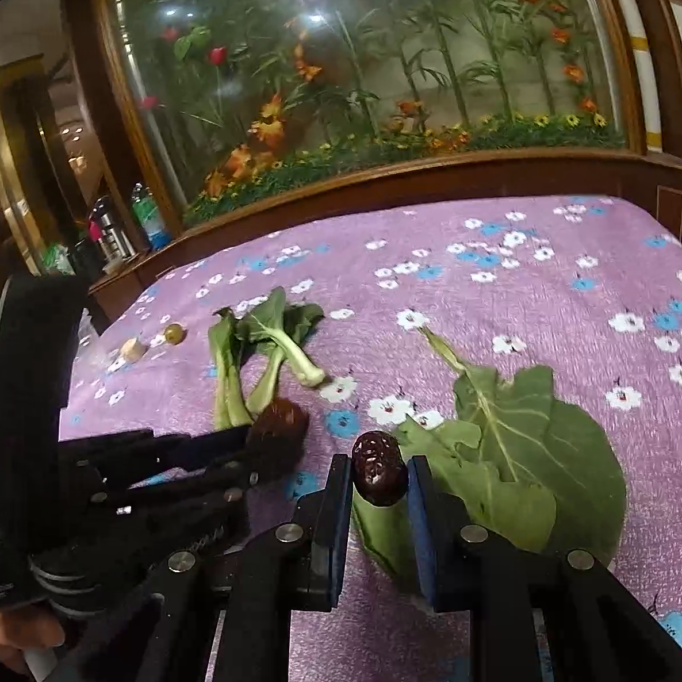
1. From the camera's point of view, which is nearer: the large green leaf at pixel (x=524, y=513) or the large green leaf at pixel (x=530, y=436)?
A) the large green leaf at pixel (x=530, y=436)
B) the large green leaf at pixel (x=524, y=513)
B) the large green leaf at pixel (x=524, y=513)
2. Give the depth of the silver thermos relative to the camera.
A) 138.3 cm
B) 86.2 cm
A) 138.3 cm
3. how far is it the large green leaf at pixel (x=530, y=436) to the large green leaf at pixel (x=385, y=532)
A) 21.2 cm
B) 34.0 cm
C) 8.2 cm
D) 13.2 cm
C) 8.2 cm
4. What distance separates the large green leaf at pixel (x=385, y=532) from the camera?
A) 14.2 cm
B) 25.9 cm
A) 14.2 cm
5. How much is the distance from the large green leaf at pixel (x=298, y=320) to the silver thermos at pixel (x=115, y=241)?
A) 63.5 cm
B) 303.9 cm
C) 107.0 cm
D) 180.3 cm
D) 180.3 cm
